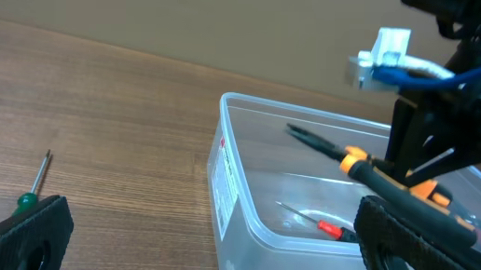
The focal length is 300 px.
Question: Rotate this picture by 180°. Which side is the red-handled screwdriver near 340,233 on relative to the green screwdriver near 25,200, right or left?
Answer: left

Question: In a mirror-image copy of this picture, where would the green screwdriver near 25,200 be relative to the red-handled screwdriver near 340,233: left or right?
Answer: right

